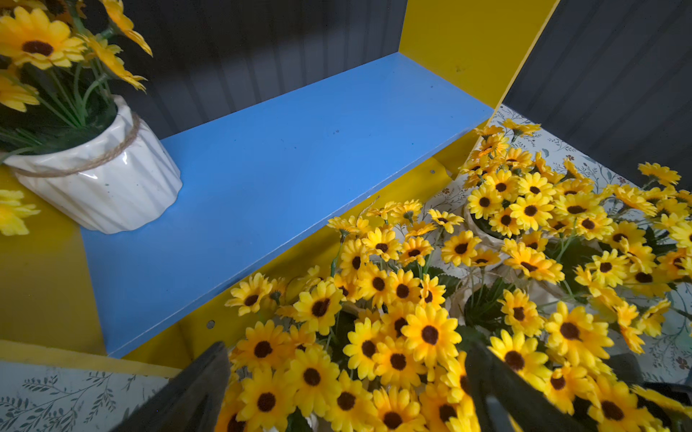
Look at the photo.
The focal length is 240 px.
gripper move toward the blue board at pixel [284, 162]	7.0cm left; 1.3cm up; 21.1cm forward
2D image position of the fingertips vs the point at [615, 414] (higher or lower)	higher
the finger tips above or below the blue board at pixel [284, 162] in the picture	below
